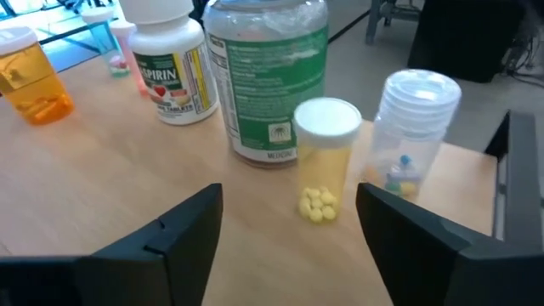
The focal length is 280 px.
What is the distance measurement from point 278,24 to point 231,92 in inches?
1.63

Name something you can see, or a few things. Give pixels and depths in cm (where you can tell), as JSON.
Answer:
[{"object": "small yellow bottle", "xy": [325, 159], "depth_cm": 11.7}, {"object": "clear ribbed bottle", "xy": [412, 127]}, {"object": "white aspirin bottle", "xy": [172, 71], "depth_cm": 18.3}, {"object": "large green-labelled bottle", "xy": [268, 77], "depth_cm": 12.9}, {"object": "orange bottle", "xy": [33, 85], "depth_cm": 21.1}]

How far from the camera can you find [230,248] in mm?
138

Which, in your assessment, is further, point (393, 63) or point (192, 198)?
point (393, 63)

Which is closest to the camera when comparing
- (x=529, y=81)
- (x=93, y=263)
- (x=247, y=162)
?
(x=93, y=263)

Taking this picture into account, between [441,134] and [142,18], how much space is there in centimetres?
17.6

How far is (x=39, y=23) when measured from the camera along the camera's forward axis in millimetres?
3494

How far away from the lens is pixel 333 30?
2.965 metres

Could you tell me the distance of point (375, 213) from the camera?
91 mm

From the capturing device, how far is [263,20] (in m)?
0.117

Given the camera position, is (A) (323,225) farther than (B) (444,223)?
Yes

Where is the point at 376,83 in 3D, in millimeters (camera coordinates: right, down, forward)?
(817, -505, 2104)

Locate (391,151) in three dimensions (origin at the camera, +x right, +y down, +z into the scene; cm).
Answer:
(6.2, 0.1, 14.1)

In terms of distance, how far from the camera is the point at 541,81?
6.573 ft

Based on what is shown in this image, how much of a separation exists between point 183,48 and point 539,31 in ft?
8.971

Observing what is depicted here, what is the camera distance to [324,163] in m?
0.119

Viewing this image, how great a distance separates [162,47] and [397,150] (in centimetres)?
15.1

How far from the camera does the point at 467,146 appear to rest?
156.1cm
